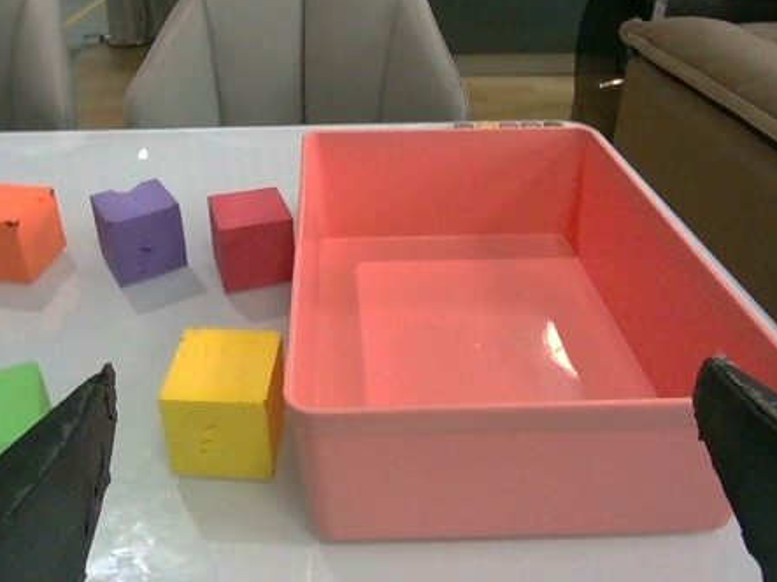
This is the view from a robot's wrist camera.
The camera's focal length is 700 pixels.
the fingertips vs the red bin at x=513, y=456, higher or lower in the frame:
Higher
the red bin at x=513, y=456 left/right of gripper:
Right
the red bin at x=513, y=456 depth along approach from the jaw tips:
16 cm
